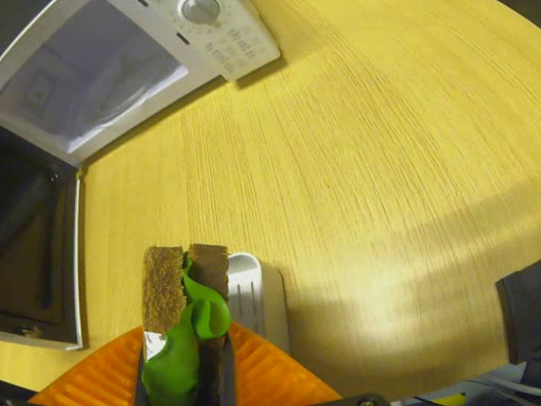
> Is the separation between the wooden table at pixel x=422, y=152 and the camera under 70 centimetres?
Yes.
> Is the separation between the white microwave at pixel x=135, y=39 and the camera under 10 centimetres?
No.
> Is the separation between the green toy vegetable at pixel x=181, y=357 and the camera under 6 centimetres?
No.
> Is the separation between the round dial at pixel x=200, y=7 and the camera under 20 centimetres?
No.
